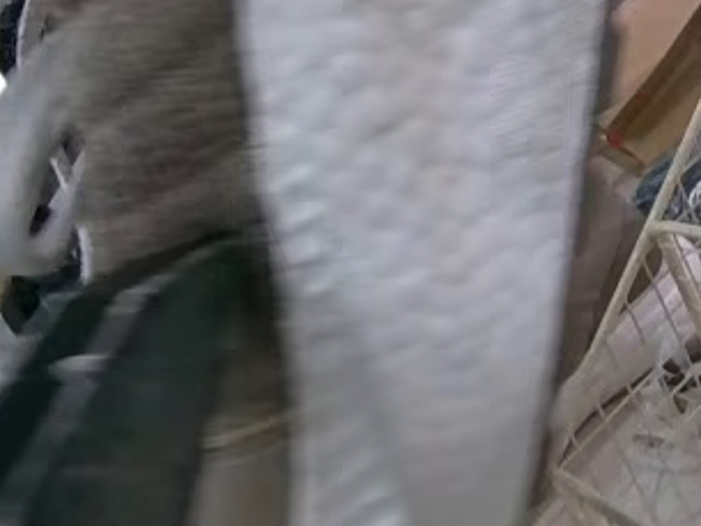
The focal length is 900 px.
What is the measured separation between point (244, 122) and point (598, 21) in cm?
3.6

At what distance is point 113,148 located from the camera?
0.10 metres

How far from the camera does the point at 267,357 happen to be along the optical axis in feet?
0.33

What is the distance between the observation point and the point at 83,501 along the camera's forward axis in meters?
0.07

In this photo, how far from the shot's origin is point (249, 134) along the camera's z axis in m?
0.09

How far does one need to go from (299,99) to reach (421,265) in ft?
0.07

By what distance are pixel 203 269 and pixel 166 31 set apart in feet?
0.08

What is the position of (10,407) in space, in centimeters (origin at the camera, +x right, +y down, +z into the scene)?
(-2.5, 1.0, 7.3)

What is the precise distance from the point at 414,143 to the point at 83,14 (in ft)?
0.12

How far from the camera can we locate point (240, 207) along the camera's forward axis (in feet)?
0.31

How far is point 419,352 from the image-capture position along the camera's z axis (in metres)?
0.10

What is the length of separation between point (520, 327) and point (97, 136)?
49 mm

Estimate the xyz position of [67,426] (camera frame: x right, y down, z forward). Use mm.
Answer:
(-20, 11, 69)

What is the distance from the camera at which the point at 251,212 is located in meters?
0.10

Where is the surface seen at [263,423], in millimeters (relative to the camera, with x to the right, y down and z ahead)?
(-9, 18, 105)

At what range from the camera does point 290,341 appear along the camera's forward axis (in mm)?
95

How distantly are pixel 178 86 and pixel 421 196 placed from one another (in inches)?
1.05

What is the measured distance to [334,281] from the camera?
9.0cm
